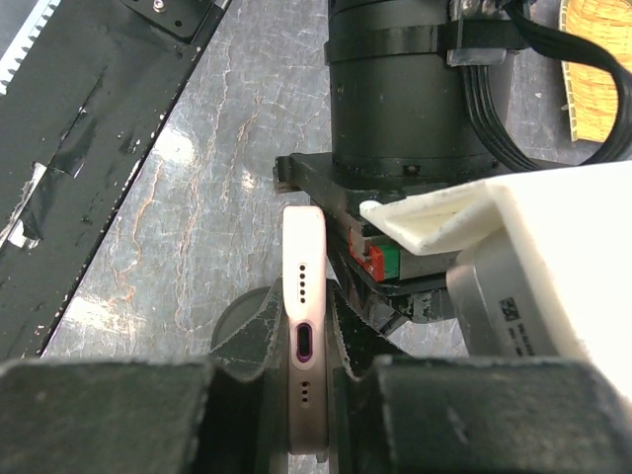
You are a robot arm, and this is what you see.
[request] Give the depth of pixel (373, 175) relative to the camera. A rough figure will do. Tell me briefly.
[reply] The depth of pixel (373, 175) is 11 centimeters.
[request] Checking: how far is pixel (449, 225) from my camera right now? A rough figure will do. Answer in a sentence.
[reply] The distance between the camera and pixel (449, 225) comes out to 6 centimeters.
[request] how far away is pixel (184, 23) from the camera in this shot
A rough figure will do. Tell me briefly.
[reply] The distance from the camera to pixel (184, 23) is 35 centimeters.
[request] quick check: pixel (368, 326) or pixel (67, 352) closer to cam? Answer in a sentence.
[reply] Of the two, pixel (368, 326) and pixel (67, 352), the one nearest the camera is pixel (368, 326).
[request] Of pixel (106, 297) and pixel (426, 218), which lies nearer to the camera? Answer in a sentence.
[reply] The nearer to the camera, of pixel (106, 297) and pixel (426, 218), is pixel (426, 218).
[request] How much is the distance from pixel (67, 352) to pixel (449, 225)? A rough figure will do. Tell me briefly.
[reply] The straight-line distance between pixel (67, 352) and pixel (449, 225) is 36 centimeters.
